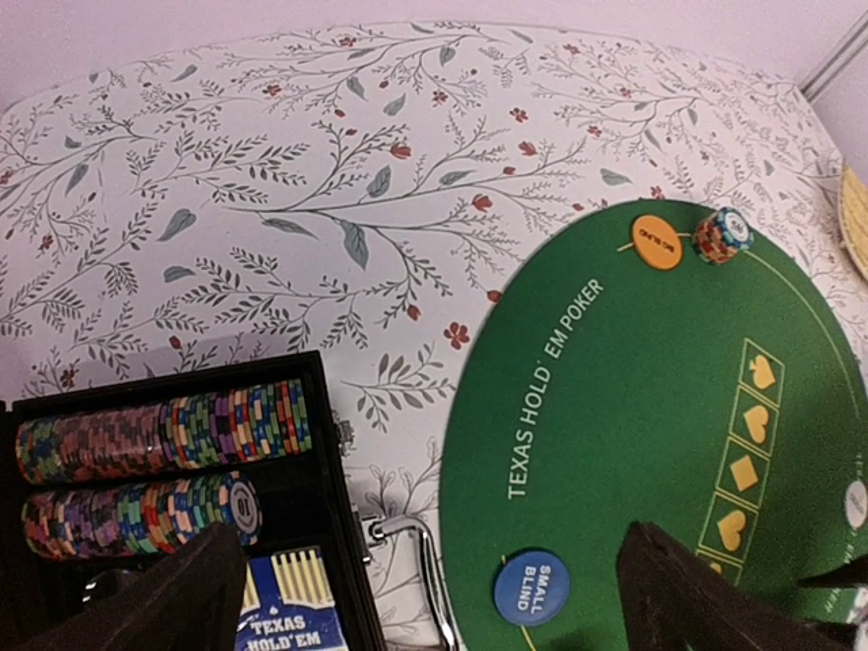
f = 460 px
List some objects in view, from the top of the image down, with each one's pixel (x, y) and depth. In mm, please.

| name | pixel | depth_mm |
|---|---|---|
| poker chip | [724, 233] | 315 |
| orange big blind button | [657, 243] | 342 |
| green poker mat | [620, 377] | 300 |
| poker chip | [265, 421] | 214 |
| poker chip | [156, 517] | 187 |
| poker chip | [530, 589] | 241 |

